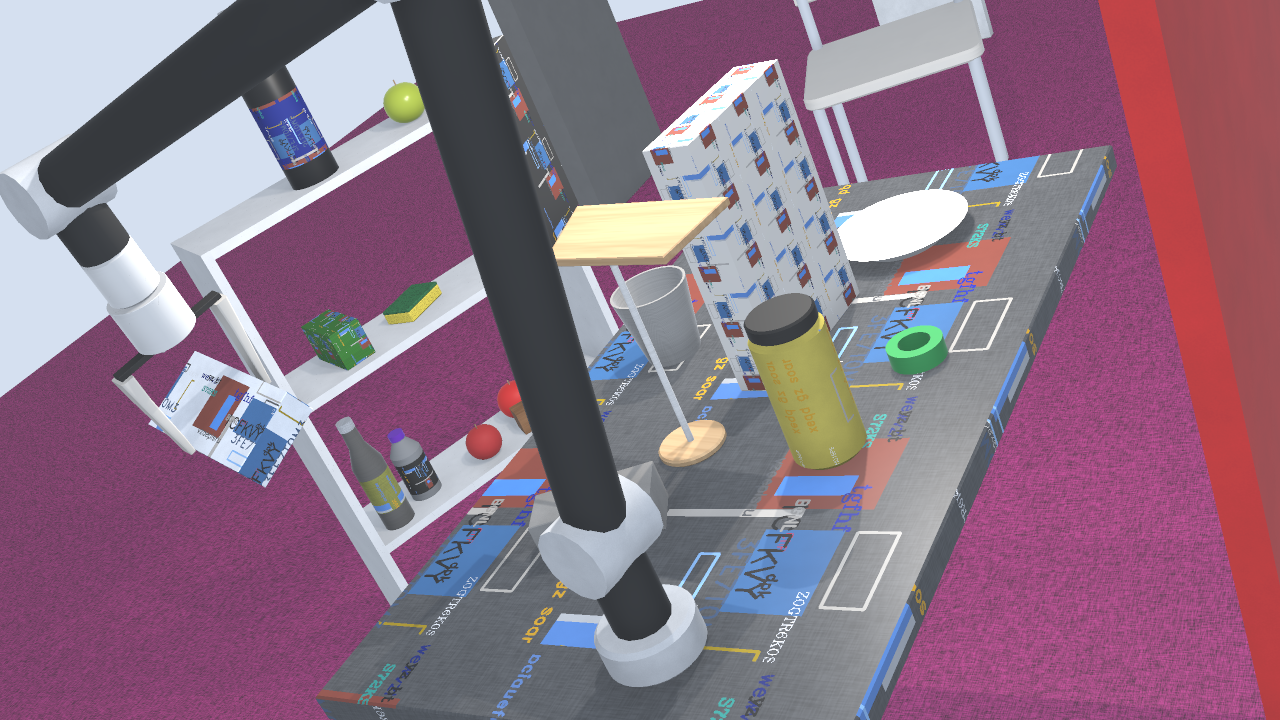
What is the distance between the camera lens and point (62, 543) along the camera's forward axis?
152.67 inches

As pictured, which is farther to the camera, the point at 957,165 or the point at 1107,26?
the point at 957,165

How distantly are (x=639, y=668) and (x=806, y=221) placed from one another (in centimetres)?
53.3

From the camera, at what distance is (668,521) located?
120.4 cm

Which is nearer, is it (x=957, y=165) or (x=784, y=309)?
(x=784, y=309)

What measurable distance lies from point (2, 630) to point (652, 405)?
2.82m

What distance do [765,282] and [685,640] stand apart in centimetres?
41.0

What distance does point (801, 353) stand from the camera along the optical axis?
1.12 meters

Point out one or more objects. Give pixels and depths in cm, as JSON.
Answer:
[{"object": "cup", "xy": [661, 314], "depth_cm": 141.8}, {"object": "box", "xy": [234, 417], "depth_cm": 128.3}]

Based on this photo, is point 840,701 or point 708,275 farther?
point 708,275

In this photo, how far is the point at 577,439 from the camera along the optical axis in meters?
0.92

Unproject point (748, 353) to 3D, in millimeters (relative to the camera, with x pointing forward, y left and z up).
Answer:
(1315, -107, 6)

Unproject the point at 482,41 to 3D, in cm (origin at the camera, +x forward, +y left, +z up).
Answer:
(76.1, 9.0, 18.1)

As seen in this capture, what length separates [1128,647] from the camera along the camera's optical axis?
2.03 meters

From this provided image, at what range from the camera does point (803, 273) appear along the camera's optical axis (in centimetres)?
134.7

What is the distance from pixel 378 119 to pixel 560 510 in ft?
20.55

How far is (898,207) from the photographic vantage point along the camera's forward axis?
1547mm

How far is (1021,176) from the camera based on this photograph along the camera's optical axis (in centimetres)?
152.4
